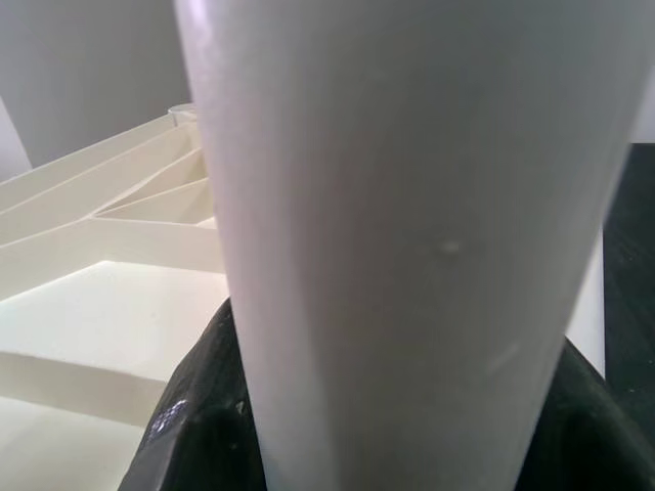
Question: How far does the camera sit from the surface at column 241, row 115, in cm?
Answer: 5.1 cm.

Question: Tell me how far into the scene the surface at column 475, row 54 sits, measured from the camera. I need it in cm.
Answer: 4.2 cm.

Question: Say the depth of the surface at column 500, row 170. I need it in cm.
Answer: 4.8 cm.

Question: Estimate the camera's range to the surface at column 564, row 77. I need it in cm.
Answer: 4.8 cm.

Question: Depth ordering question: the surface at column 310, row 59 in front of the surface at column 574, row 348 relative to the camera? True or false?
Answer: True.

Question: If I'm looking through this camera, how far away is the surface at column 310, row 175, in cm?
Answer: 4.8 cm.

